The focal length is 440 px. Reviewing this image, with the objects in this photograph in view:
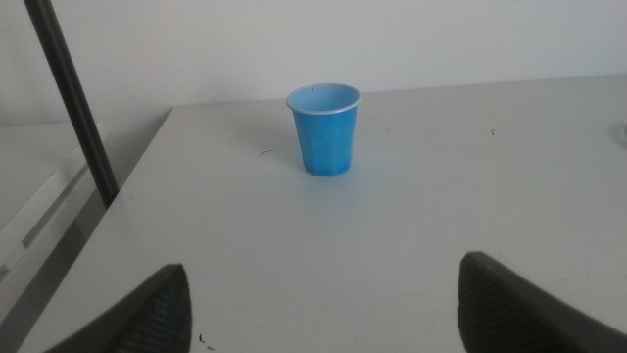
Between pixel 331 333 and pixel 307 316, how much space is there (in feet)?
0.073

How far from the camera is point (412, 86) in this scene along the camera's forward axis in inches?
25.12

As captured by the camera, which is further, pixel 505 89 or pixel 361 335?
pixel 505 89

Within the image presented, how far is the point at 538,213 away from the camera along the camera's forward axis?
373mm

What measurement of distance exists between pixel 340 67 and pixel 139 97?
0.294 m

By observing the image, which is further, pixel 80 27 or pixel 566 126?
pixel 80 27

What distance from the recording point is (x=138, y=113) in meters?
0.661

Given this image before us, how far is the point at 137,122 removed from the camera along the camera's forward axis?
668 mm

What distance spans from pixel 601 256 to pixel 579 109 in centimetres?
28.3

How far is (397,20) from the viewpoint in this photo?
59.0cm

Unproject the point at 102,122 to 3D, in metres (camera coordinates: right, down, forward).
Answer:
(-0.313, -0.081, 0.664)

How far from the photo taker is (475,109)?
565 millimetres

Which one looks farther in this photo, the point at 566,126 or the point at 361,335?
the point at 566,126

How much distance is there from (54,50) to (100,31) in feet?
0.781

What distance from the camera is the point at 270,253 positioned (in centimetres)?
35.6

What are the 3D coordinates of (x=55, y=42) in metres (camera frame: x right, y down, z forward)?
(-0.221, -0.115, 0.383)

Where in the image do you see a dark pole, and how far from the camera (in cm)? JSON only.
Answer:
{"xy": [73, 103], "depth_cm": 41.0}

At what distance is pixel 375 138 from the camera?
1.689ft
